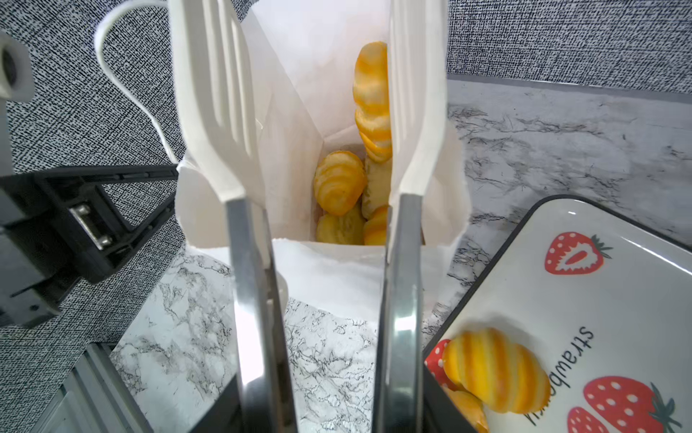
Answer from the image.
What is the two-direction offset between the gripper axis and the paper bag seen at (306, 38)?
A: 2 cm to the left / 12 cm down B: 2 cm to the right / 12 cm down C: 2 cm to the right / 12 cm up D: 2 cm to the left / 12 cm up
D
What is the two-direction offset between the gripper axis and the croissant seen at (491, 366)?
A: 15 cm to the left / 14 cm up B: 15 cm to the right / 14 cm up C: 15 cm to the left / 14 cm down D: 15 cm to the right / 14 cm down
D
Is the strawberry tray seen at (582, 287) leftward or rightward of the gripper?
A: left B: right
B
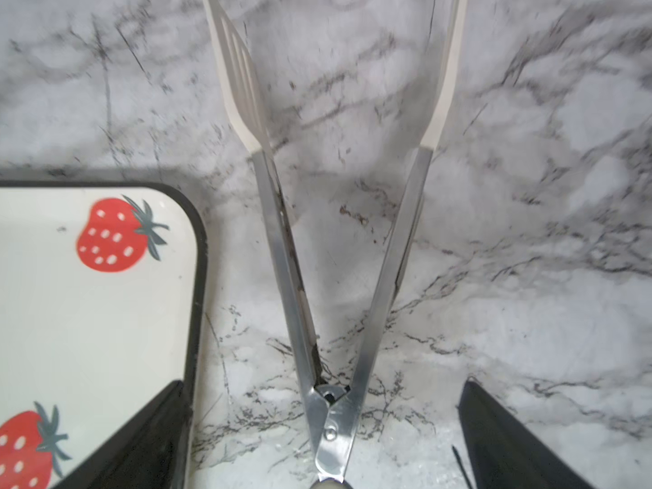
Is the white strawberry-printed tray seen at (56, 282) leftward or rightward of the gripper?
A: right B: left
B
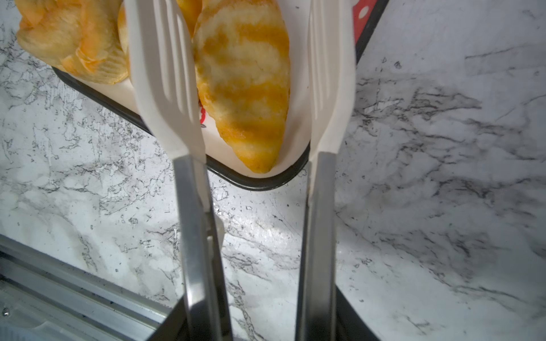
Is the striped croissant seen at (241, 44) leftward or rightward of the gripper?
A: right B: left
B
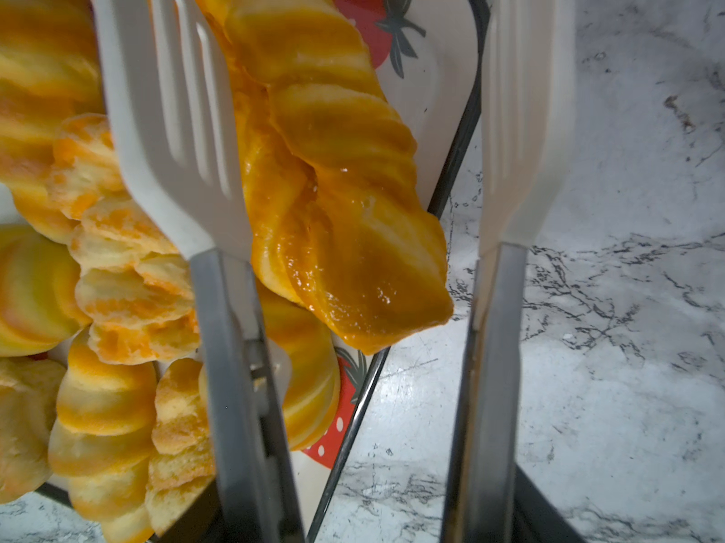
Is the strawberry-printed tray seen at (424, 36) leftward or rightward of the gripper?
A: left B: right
B
